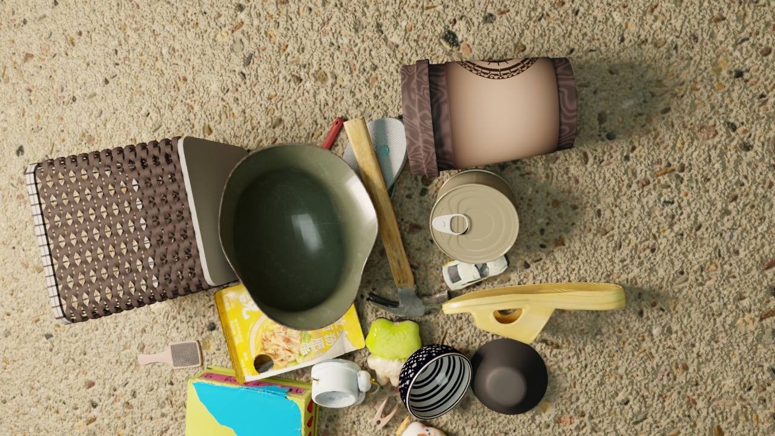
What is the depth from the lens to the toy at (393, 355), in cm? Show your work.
Edges: (393, 321), (393, 386)
Real span across the view: about 10.6 cm
Span in the image = 386 - 321 = 65 px
Focal length: about 560 px
Distance = focal length * real span / span in the image = 560 * 10.6 / 65 = 91.3 cm
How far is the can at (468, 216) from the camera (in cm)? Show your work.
Edges: (473, 169), (473, 263)
Real span across the view: about 14.1 cm
Span in the image = 263 - 169 = 94 px
Distance = focal length * real span / span in the image = 560 * 14.1 / 94 = 84.0 cm
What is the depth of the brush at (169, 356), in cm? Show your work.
Edges: (137, 359), (201, 353)
Real span across the view: about 12.0 cm
Span in the image = sqrt((201 - 137)^2 + (359 - 353)^2) = 64 px
Distance = focal length * real span / span in the image = 560 * 12.0 / 64 = 105.0 cm
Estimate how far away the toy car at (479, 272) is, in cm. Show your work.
Edges: (443, 277), (508, 266)
Real span across the view: about 10.4 cm
Span in the image = sqrt((508 - 443)^2 + (277 - 266)^2) = 66 px
Distance = focal length * real span / span in the image = 560 * 10.4 / 66 = 88.2 cm
